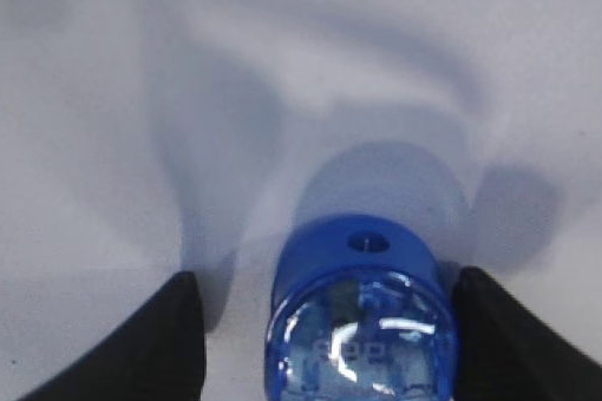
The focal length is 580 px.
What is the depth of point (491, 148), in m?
0.113
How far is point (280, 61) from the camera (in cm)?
10.6
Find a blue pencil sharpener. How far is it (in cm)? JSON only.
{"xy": [361, 337], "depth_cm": 10.7}
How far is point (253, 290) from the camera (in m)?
0.126
